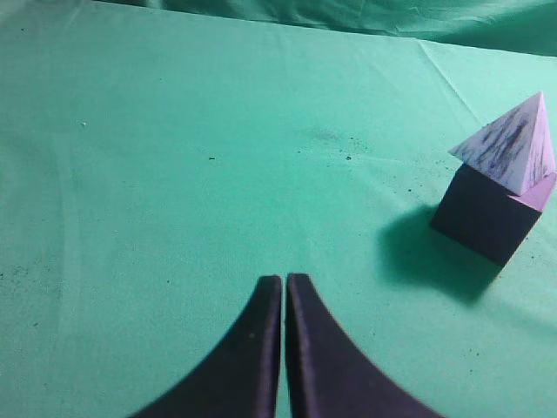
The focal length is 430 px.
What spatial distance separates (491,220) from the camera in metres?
0.31

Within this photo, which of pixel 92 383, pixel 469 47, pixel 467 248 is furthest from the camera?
pixel 469 47

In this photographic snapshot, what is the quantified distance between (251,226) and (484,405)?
0.18 meters

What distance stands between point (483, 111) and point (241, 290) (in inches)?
15.28

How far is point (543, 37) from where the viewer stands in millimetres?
711

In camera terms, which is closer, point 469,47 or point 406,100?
point 406,100

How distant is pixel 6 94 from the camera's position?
1.373 ft

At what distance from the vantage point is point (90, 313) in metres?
0.25

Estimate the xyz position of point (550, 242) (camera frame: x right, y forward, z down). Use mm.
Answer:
(220, 349, 39)

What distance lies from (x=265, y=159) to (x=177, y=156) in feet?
0.26

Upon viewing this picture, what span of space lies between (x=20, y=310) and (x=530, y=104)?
361 millimetres

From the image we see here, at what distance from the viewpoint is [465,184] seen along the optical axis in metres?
0.31

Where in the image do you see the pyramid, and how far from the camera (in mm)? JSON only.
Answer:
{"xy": [512, 148], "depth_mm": 300}

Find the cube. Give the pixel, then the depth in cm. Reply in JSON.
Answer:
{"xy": [484, 213], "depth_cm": 31.2}

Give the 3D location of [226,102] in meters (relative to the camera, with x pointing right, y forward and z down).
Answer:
(-0.055, 0.458, -0.099)

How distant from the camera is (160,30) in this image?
57.3 centimetres

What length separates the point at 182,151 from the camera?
1.266 feet

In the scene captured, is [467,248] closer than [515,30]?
Yes

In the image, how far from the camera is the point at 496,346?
269 mm
